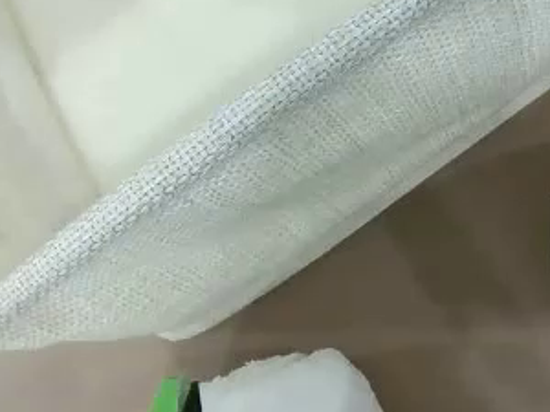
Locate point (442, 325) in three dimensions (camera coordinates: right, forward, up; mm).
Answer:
(60, 231, -43)

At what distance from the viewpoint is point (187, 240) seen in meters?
0.151

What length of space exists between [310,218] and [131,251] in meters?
0.065

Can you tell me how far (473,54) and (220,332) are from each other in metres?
0.153

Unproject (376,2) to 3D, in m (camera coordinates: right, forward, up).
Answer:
(0.017, 0.111, 0.036)

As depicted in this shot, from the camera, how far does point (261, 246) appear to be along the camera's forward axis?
0.187 meters

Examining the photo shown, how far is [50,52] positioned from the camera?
28.8 centimetres

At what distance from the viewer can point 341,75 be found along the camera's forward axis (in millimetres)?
119

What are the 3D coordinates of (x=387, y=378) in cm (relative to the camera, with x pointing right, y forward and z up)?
(4.0, 23.4, -6.3)

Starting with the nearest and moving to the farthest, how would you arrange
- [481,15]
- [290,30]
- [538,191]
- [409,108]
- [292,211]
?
[481,15]
[409,108]
[292,211]
[538,191]
[290,30]

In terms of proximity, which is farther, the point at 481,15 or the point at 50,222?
the point at 50,222

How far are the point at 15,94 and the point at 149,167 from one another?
0.168 meters

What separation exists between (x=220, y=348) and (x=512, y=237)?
118 millimetres

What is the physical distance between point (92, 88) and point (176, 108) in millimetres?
43

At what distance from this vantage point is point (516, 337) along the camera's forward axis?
0.223 m

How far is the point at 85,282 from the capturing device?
5.51 inches

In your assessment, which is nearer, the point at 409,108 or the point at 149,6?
the point at 409,108

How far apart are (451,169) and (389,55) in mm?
122

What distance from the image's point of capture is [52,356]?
0.276m

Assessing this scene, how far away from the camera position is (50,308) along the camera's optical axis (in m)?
0.142

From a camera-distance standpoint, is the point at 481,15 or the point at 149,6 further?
the point at 149,6

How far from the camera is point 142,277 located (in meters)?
0.156

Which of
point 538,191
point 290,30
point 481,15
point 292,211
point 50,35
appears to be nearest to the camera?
point 481,15
